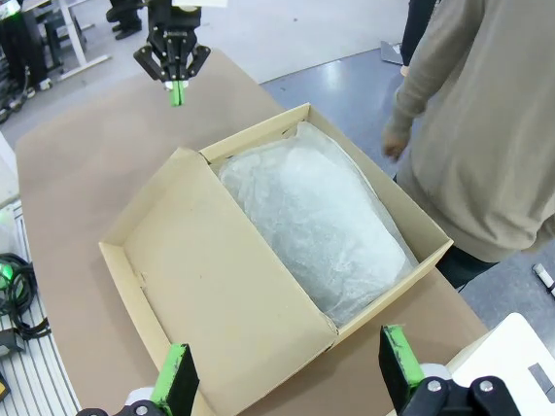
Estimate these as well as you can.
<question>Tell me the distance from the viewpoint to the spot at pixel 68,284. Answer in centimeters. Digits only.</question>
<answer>54.4</answer>
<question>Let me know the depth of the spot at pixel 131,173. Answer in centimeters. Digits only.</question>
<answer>66.4</answer>
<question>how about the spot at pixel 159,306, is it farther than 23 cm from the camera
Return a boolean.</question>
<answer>True</answer>
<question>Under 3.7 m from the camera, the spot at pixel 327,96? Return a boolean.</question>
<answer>True</answer>
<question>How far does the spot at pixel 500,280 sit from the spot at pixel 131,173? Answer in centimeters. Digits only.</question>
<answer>138.8</answer>
